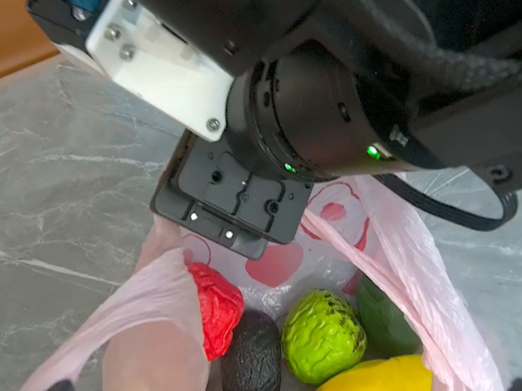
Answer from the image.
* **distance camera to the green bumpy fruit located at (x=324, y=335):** 0.362 m
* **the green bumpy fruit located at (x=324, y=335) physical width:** 0.067 m
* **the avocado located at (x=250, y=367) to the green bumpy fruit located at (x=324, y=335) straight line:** 0.065 m
